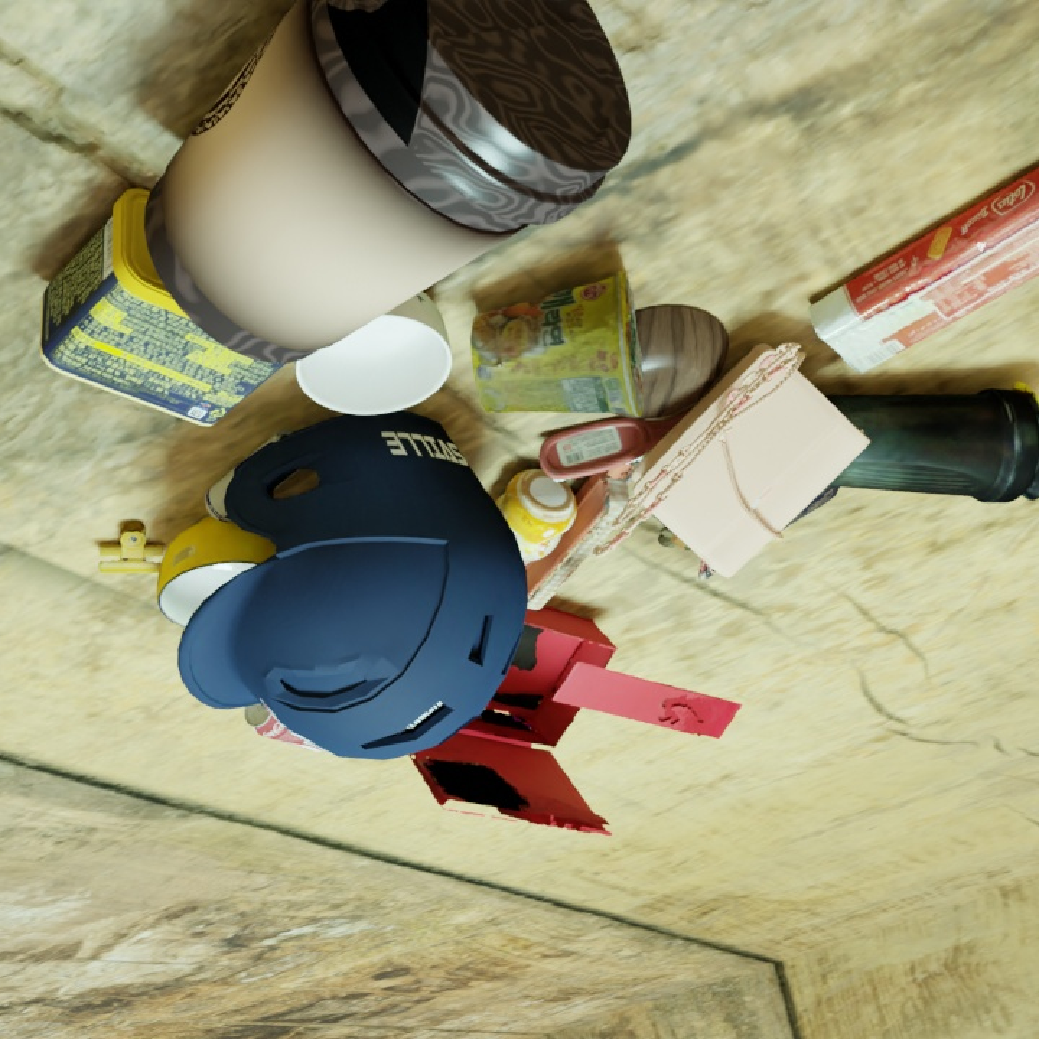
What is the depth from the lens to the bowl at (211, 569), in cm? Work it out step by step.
Edges: (164, 615), (262, 536)
Real size parallel to the image plane ≈ 10.3 cm
Size in the image = √((262 - 164)² + (615 - 536)²) = 126 px
Focal length ≈ 1320 px
Depth = focal length × real size / size in the image = 1320 × 10.3 / 126 = 107.9 cm
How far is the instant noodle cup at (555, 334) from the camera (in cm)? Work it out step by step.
Edges: (471, 345), (637, 345)
Real size parallel to the image plane ≈ 11.4 cm
Size in the image = 637 - 471 = 166 px
Depth = focal length × real size / size in the image = 1320 × 11.4 / 166 = 90.7 cm
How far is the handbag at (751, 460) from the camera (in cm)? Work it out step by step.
Edges: (600, 547), (800, 347)
Real size parallel to the image plane ≈ 20.5 cm
Size in the image = √((800 - 600)² + (547 - 347)²) = 283 px
Depth = focal length × real size / size in the image = 1320 × 20.5 / 283 = 95.6 cm
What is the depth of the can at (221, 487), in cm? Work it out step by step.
Edges: (278, 434), (216, 518)
Real size parallel to the image plane ≈ 8.1 cm
Size in the image = √((278 - 216)² + (518 - 434)²) = 104 px
Depth = focal length × real size / size in the image = 1320 × 8.1 / 104 = 102.8 cm
